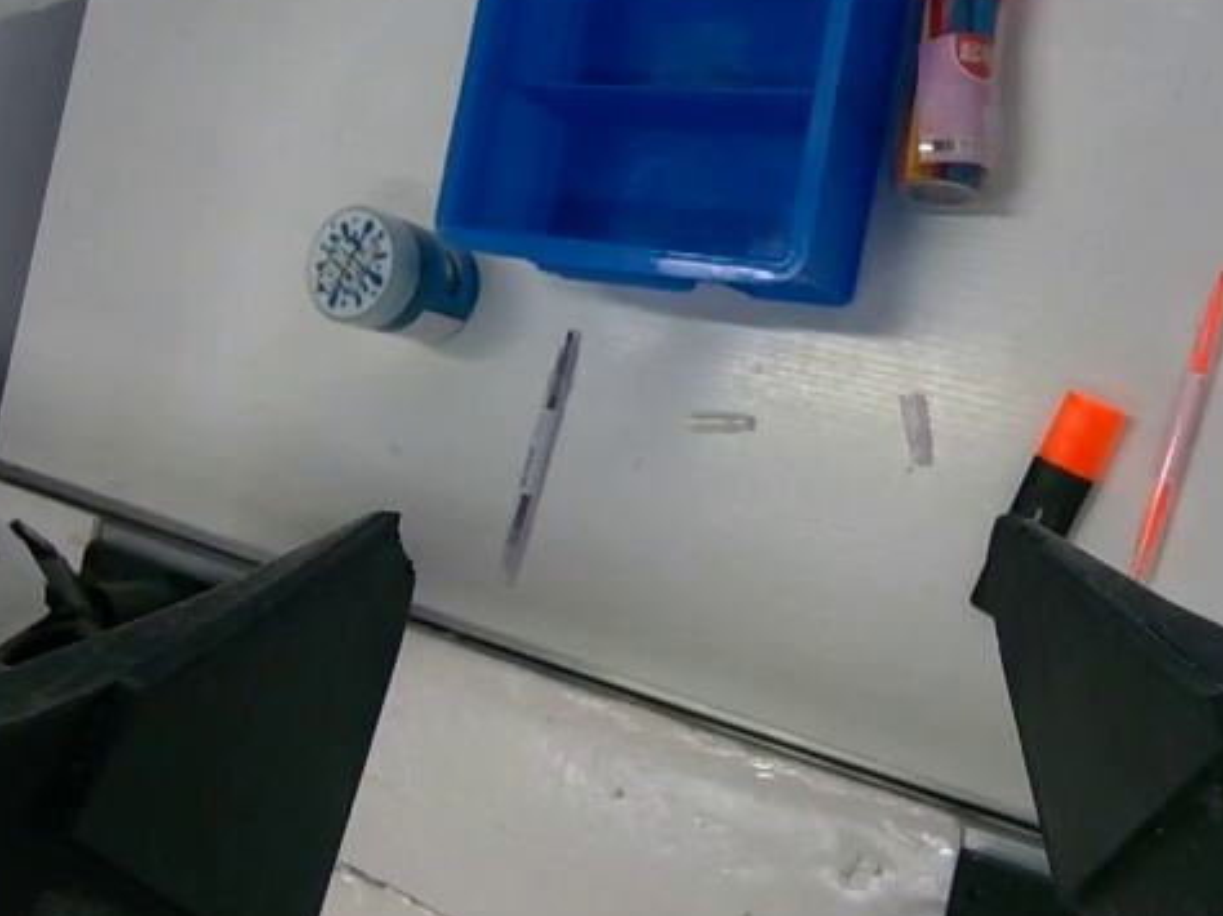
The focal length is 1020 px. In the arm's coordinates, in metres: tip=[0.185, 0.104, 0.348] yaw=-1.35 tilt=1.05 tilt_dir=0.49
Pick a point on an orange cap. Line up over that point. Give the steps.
Orange cap: at (1082, 439)
Where the gripper would land: (1039, 531)
Gap right in the picture ≈ 0.021 m
Gap up in the picture ≈ 0.039 m
Picture right, in the arm's axes = (cos(yaw), sin(yaw)) = (cos(-1.35), sin(-1.35)) = (0.219, -0.976)
Picture up, in the arm's axes = (-sin(yaw), cos(yaw)) = (0.976, 0.219)
Move = gap right * picture right + gap up * picture up = 0.021 * (0.219, -0.976) + 0.039 * (0.976, 0.219) = (0.043, -0.012) m
Target = tip + move = (0.185, 0.104) + (0.043, -0.012) = (0.228, 0.092) m
Distance to move = sqrt(0.043^2 + (-0.012)^2) = 0.045 m
Lined up to begin with (within 0.02 m)? 0.045 >= 0.02, so no
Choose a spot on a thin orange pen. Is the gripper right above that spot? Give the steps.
Thin orange pen: at (1190, 401)
Where the gripper would land: (1039, 531)
Gap right in the picture ≈ 0.065 m
Gap up in the picture ≈ 0.055 m
Picture right, in the arm's axes = (cos(yaw), sin(yaw)) = (cos(-1.35), sin(-1.35)) = (0.219, -0.976)
Picture up, in the arm's axes = (-sin(yaw), cos(yaw)) = (0.976, 0.219)
Move = gap right * picture right + gap up * picture up = 0.065 * (0.219, -0.976) + 0.055 * (0.976, 0.219) = (0.068, -0.051) m
Target = tip + move = (0.185, 0.104) + (0.068, -0.051) = (0.253, 0.053) m
Distance to move = sqrt(0.068^2 + (-0.051)^2) = 0.085 m
Lined up (within 0.02 m)? 0.085 >= 0.02, so no
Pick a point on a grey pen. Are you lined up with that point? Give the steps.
Grey pen: at (532, 486)
Where the gripper would land: (1039, 531)
Gap right in the picture ≈ -0.269 m
Gap up in the picture ≈ 0.024 m
Picture right, in the arm's axes = (cos(yaw), sin(yaw)) = (cos(-1.35), sin(-1.35)) = (0.219, -0.976)
Picture up, in the arm's axes = (-sin(yaw), cos(yaw)) = (0.976, 0.219)
Move = gap right * picture right + gap up * picture up = -0.269 * (0.219, -0.976) + 0.024 * (0.976, 0.219) = (-0.035, 0.268) m
Target = tip + move = (0.185, 0.104) + (-0.035, 0.268) = (0.150, 0.372) m
Distance to move = sqrt((-0.035)^2 + 0.268^2) = 0.270 m
Lined up (within 0.02 m)? 0.270 >= 0.02, so no
